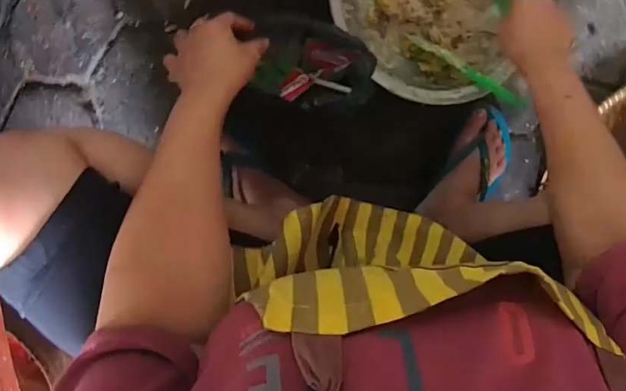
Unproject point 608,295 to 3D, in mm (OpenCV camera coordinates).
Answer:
(194, 73, 259)

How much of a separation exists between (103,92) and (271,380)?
561mm

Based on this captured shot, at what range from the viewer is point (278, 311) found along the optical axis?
24.5 cm

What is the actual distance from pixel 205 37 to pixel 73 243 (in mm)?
222

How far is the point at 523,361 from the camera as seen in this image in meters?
0.210

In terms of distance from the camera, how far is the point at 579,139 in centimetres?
34.5

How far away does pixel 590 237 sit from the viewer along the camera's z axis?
12.26 inches

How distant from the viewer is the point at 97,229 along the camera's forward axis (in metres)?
0.337

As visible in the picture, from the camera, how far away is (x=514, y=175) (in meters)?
0.687

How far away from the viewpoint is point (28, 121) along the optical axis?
2.050 feet

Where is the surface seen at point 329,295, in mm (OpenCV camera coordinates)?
(9, 57, 260)

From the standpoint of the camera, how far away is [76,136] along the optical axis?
0.359m

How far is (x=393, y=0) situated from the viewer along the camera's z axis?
60.3 cm

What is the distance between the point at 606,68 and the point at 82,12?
0.855 meters

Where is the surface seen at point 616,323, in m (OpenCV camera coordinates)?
(0.191, 0.088, 0.244)
